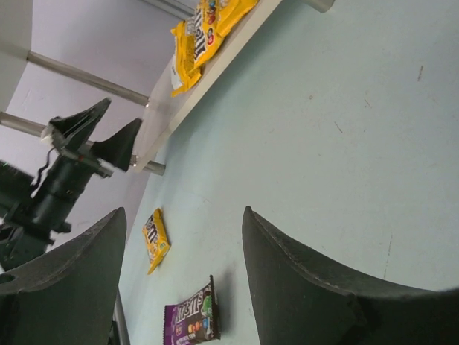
Were the yellow packet at 156,240 exchanged with an item placed at the very middle of the picture, in which direction, right or left, would the yellow packet at 156,240 be carried? -> Right.
Suppose the image is mirrored across its horizontal midline. Is the yellow packet at 156,240 then right or left of centre? -> Left.
